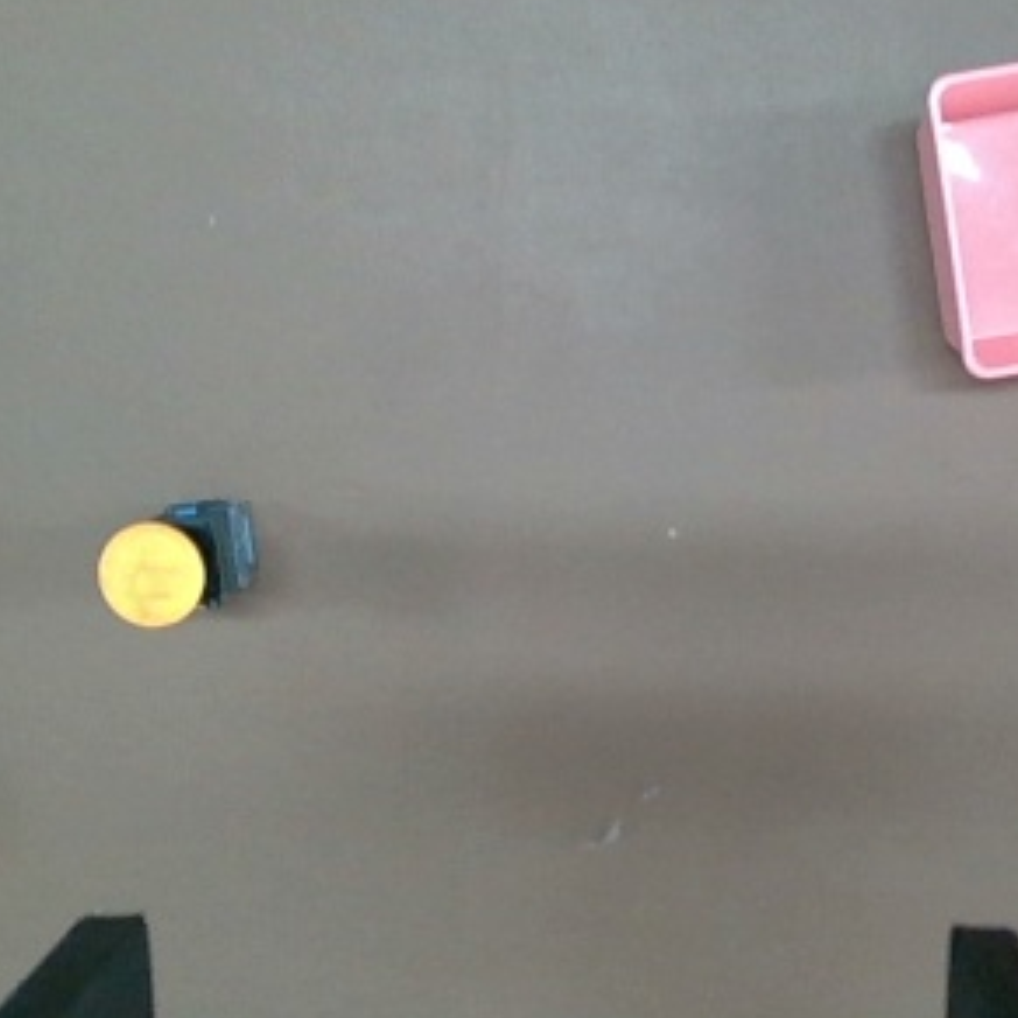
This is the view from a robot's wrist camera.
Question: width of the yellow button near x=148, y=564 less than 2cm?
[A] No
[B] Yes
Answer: A

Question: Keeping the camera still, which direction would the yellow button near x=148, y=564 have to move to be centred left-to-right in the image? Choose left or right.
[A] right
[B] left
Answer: A

